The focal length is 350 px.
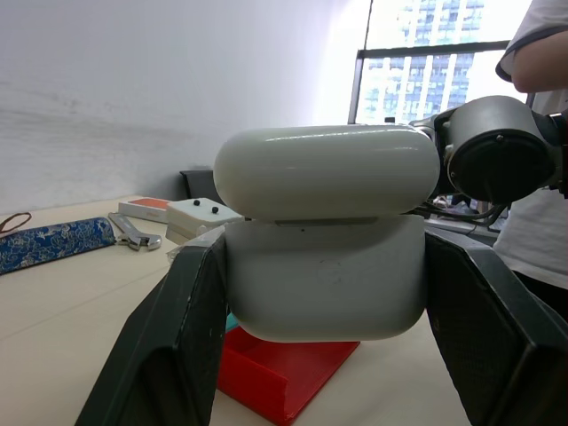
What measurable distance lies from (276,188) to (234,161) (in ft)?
0.036

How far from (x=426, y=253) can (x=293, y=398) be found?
0.234m

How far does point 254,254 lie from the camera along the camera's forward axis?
0.293ft

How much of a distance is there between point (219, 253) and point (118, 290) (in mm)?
404

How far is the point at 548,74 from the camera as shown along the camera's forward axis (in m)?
0.618

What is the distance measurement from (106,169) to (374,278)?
1.001 meters

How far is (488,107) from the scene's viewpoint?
252 millimetres

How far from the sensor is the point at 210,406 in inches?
2.89

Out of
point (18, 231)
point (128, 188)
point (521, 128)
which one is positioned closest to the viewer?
point (521, 128)

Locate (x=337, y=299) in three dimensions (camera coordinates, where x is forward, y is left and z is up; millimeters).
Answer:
(85, -14, -20)

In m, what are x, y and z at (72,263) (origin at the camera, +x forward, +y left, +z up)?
(0.502, 0.300, -0.068)

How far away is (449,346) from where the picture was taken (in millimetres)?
77

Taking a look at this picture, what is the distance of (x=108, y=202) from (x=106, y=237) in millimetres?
396

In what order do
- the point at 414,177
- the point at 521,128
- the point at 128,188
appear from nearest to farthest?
1. the point at 414,177
2. the point at 521,128
3. the point at 128,188

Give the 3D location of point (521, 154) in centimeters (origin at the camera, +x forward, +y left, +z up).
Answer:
(23.6, -16.5, 4.2)

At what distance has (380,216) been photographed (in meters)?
0.083

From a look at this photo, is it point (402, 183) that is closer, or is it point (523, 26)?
point (402, 183)

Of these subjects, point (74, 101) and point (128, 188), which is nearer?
point (74, 101)

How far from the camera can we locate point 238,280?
9.0 cm

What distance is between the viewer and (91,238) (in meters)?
0.553

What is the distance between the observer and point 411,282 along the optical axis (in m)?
0.085

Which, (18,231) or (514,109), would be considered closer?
(514,109)

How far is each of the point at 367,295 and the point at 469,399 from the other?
29 mm
